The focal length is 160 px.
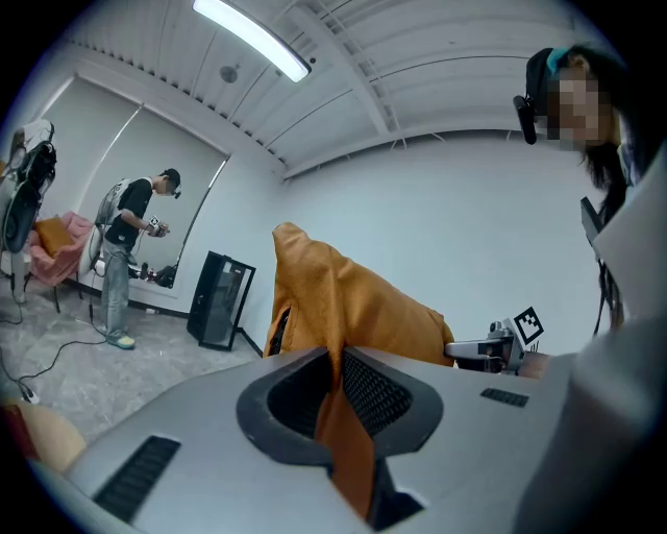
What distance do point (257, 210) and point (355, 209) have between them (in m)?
1.75

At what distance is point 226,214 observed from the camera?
6.619ft

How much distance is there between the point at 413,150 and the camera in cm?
130.8

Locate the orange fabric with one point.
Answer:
(340, 417)

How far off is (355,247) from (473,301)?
98.7 cm

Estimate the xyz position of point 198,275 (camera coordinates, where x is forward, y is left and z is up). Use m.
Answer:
(1.824, 1.937, -0.112)

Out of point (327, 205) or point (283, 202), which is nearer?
point (327, 205)

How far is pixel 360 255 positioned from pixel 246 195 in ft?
6.91

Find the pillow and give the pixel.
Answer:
[344, 302]

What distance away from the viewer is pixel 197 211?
1755 millimetres

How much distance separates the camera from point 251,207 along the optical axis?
90.00 inches

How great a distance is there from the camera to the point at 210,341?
1.40 metres

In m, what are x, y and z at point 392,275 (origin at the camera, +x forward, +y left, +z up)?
(1.131, -0.425, -0.059)

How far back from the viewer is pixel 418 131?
3.673ft

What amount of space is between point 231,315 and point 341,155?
2345mm

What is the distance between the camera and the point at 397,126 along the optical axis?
1.16 meters

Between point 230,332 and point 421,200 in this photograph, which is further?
point 230,332

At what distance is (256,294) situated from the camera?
7.000 feet
